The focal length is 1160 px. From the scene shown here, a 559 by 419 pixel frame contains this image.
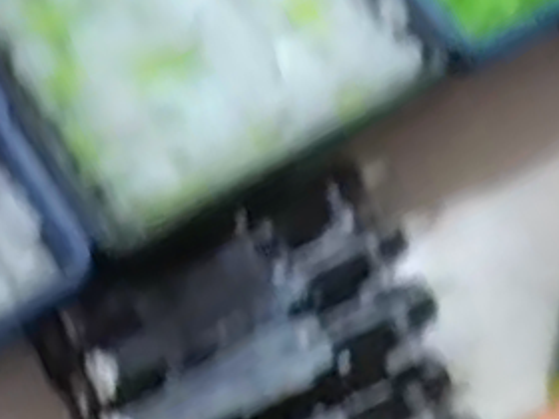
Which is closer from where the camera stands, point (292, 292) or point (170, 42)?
point (292, 292)

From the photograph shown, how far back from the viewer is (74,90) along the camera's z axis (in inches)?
16.78

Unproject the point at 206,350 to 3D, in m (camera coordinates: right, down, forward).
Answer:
(-0.024, 0.046, 0.386)

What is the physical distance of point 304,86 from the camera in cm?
42.0

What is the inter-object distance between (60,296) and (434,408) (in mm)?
132

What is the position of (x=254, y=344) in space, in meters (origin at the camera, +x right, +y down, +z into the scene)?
(-0.008, 0.044, 0.384)

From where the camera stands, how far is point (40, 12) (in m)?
0.44

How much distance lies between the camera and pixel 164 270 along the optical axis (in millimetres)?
401

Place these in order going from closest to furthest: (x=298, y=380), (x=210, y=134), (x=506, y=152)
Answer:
(x=298, y=380)
(x=210, y=134)
(x=506, y=152)

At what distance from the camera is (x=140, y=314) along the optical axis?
0.39 m

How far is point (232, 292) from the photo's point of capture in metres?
0.39

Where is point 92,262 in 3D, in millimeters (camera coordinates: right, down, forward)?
(-63, 18, 399)

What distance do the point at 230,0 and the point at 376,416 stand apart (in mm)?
161

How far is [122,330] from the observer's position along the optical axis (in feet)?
1.28

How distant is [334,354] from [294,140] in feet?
0.26

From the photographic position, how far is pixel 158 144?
1.365ft

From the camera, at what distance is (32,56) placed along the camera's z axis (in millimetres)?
431

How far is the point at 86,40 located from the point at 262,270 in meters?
0.11

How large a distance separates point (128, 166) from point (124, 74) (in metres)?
0.04

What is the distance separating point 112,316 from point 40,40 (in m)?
0.11

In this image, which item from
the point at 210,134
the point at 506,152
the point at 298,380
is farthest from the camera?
the point at 506,152

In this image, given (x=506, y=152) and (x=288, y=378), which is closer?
(x=288, y=378)

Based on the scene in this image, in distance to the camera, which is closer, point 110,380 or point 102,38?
point 110,380
